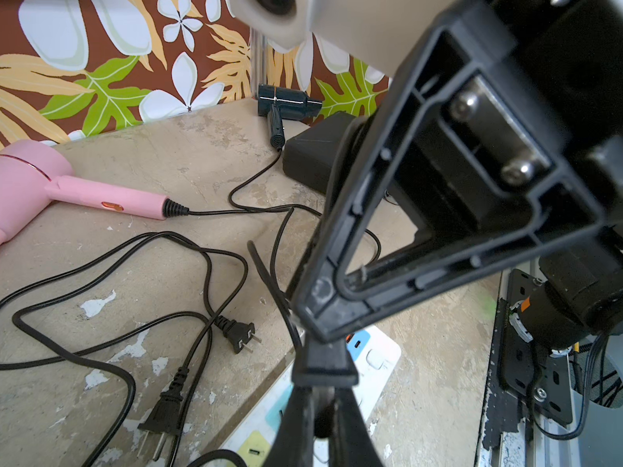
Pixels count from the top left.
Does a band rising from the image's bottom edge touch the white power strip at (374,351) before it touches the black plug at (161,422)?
no
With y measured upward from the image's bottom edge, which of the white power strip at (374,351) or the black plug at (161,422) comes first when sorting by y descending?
the white power strip
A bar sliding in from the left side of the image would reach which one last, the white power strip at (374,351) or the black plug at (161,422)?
the white power strip
